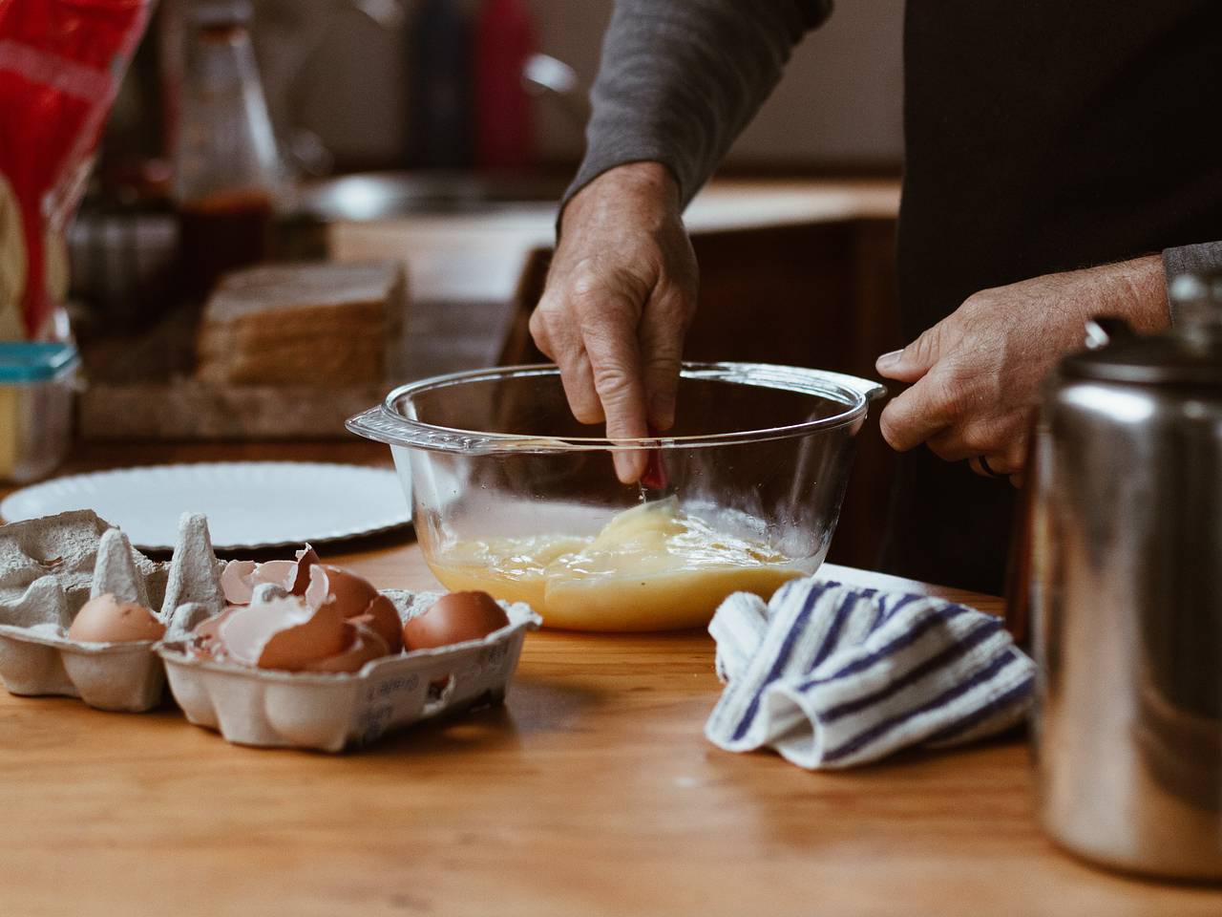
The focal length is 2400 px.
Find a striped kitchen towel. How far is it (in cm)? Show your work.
Position in the image: (860, 673)
Edges: (719, 671), (1031, 676)
Size in the image = √((1031 − 719)² + (676 − 671)²) = 312 px
Real size ≈ 13.7 cm
Depth = focal length × real size / size in the image = 2400 × 13.7 / 312 = 105.4 cm
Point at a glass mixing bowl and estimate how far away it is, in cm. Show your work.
Position in the image: (607, 528)
Edges: (406, 492), (846, 480)
Size in the image = √((846 − 406)² + (492 − 480)²) = 440 px
Real size ≈ 23.3 cm
Depth = focal length × real size / size in the image = 2400 × 23.3 / 440 = 127.1 cm
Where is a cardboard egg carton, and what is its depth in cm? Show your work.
Position in the image: (345, 693)
Edges: (179, 703), (517, 663)
Size in the image = √((517 − 179)² + (703 − 663)²) = 340 px
Real size ≈ 14.8 cm
Depth = focal length × real size / size in the image = 2400 × 14.8 / 340 = 104.5 cm
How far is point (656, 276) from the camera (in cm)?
142.7
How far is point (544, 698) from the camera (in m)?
1.124
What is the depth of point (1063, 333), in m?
1.293
